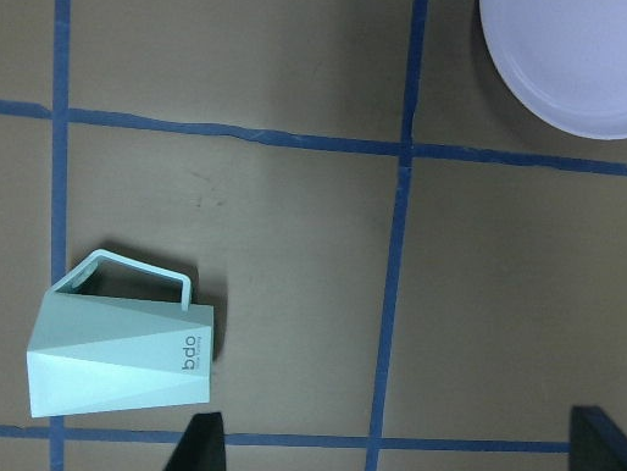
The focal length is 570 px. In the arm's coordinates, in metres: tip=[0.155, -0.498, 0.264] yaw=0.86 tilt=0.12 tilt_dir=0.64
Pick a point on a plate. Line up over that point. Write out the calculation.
Plate: pixel (610, 18)
Spot straight below the gripper: (325, 246)
Offset right in the picture ≈ 0.214 m
Offset up in the picture ≈ 0.164 m
Picture right, in the arm's axes = (cos(yaw), sin(yaw)) = (cos(0.86), sin(0.86)) = (0.652, 0.758)
Picture up, in the arm's axes = (-sin(yaw), cos(yaw)) = (-0.758, 0.652)
Move = offset right × picture right + offset up × picture up = 0.214 × (0.652, 0.758) + 0.164 × (-0.758, 0.652) = (0.015, 0.269) m
Goal = tip + move = (0.155, -0.498) + (0.015, 0.269) = (0.170, -0.229) m
Length of the move = √(0.015² + 0.269²) = 0.269 m
Lined up to begin with (within 0.02 m)? 0.269 ≥ 0.02, so no
